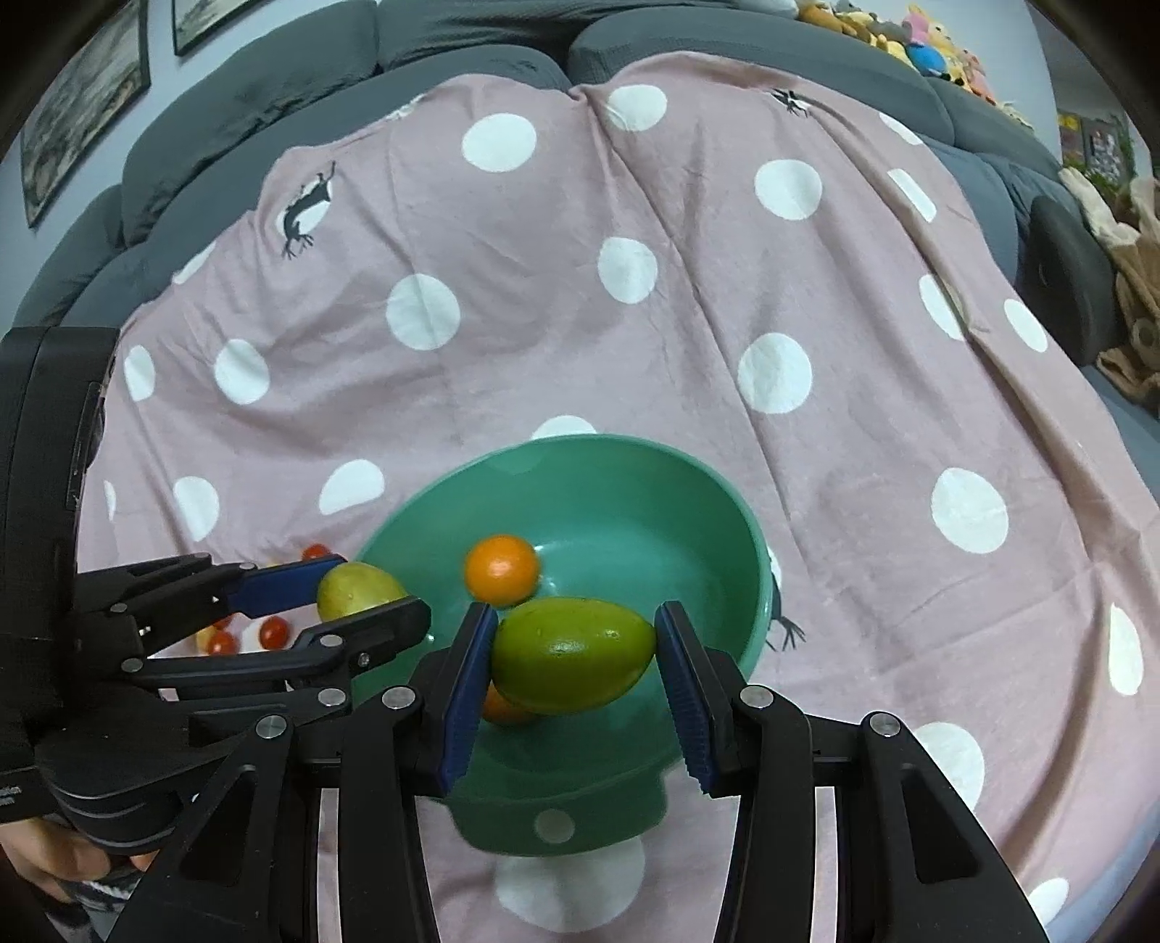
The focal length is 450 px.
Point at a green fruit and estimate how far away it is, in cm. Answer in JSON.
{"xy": [562, 656], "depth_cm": 10.1}
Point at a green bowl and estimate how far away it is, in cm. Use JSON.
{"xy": [626, 521], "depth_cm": 27.3}
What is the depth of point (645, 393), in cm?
38.9
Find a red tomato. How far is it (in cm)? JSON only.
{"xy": [275, 629], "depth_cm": 28.1}
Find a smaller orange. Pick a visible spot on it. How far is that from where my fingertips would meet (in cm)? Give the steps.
Where the fingertips would meet: pixel (581, 619), depth ≈ 12.9 cm
Smaller orange: pixel (501, 568), depth ≈ 25.1 cm
Forward = object depth − fingertip depth = 25.1 − 12.9 = 12.2 cm
Right of the fingertips ≈ -4.5 cm
Down from the fingertips ≈ 0.4 cm
Distance = √(forward² + right² + down²) = √(12.2² + (-4.5)² + 0.4²) = 13.0 cm
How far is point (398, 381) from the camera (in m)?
0.375
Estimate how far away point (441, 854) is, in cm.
15.5
